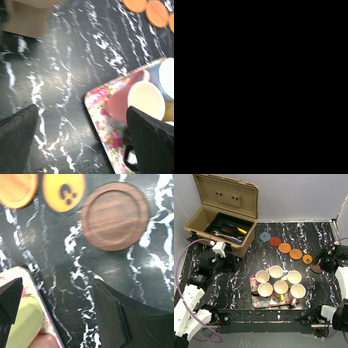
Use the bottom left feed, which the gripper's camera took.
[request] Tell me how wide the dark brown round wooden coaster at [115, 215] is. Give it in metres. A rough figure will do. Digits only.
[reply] 0.09
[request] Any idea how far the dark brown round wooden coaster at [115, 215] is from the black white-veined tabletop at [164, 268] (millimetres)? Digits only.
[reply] 94
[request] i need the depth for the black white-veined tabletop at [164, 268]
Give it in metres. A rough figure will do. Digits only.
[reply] 0.21
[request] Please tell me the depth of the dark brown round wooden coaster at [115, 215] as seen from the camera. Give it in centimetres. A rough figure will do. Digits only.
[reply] 21
